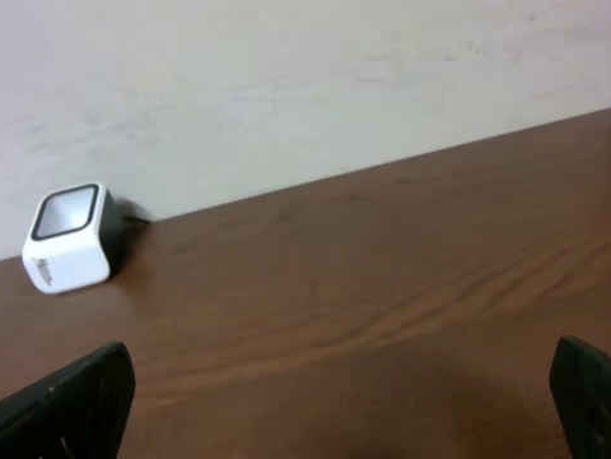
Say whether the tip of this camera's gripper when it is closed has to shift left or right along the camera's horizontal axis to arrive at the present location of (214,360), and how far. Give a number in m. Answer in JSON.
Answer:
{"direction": "left", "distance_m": 0.081}

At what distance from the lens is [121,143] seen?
1.827 feet

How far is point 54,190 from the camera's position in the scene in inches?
22.90

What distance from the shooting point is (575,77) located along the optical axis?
1.824 feet

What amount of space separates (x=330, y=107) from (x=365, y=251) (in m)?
0.228

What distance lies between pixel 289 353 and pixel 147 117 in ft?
1.224

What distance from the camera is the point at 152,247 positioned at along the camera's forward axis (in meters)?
0.548

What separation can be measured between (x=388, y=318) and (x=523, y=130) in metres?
0.415

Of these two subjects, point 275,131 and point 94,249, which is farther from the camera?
point 275,131

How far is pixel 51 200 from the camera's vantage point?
0.534 metres

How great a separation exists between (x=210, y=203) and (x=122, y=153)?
0.427 ft

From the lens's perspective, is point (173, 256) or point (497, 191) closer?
point (497, 191)

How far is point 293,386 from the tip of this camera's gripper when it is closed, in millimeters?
226

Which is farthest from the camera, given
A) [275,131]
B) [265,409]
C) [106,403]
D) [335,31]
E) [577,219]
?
[275,131]

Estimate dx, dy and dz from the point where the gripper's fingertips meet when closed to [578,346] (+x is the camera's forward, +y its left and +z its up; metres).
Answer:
(-0.011, -0.052, 0.009)

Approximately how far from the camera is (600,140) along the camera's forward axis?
0.506 m

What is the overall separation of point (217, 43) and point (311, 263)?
293 millimetres

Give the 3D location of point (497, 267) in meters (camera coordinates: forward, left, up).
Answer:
(0.357, -0.172, -0.034)

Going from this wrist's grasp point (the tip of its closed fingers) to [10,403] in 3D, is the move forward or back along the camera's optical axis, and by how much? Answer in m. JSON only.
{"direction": "back", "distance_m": 0.026}

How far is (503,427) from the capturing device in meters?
0.238

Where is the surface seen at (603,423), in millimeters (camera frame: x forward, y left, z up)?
(79, -60, -39)

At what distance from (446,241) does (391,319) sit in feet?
0.383

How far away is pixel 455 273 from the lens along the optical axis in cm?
36.4

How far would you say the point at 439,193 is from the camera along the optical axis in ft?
1.609

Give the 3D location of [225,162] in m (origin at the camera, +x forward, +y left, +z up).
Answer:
(0.579, 0.108, 0.092)

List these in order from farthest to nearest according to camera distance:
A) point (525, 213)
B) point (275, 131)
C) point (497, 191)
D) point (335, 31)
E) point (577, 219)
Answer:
point (275, 131)
point (335, 31)
point (497, 191)
point (525, 213)
point (577, 219)

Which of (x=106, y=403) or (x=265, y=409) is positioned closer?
(x=106, y=403)
